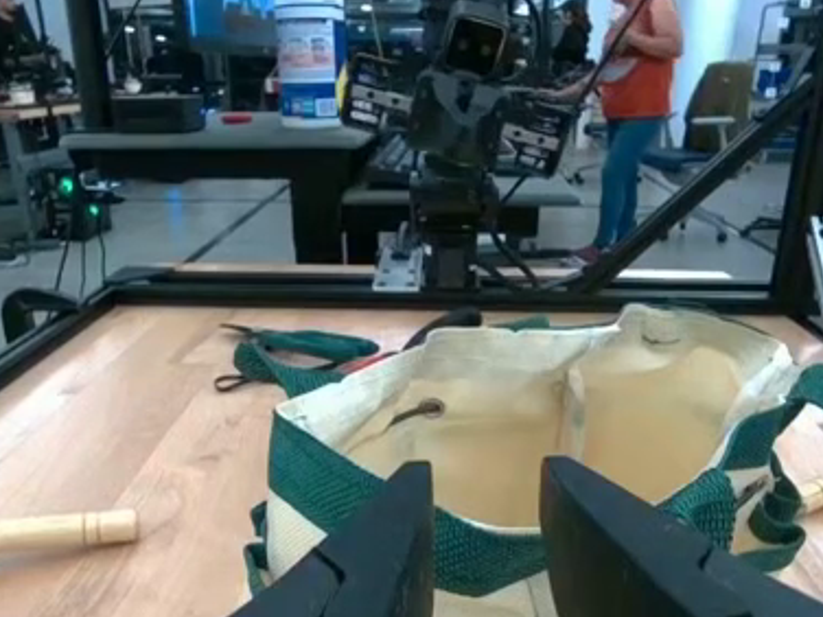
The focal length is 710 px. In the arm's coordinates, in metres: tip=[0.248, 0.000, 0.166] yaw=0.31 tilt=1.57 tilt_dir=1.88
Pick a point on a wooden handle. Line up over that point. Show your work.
Wooden handle: pixel (95, 528)
Where the gripper would land: below the image
Error right in the image ≈ -0.181 m
Error up in the image ≈ 0.225 m
Image right, in the arm's axes = (cos(yaw), sin(yaw)) = (cos(0.31), sin(0.31)) = (0.952, 0.305)
Image up, in the arm's axes = (-sin(yaw), cos(yaw)) = (-0.305, 0.952)
Move = error right × image right + error up × image up = -0.181 × (0.952, 0.305) + 0.225 × (-0.305, 0.952) = (-0.241, 0.159) m
Target = tip + move = (0.248, 0.000) + (-0.241, 0.159) = (0.007, 0.159) m
Length of the move = √((-0.241)² + 0.159²) = 0.289 m
Lined up before moving (within 0.02 m)? 0.289 ≥ 0.02, so no
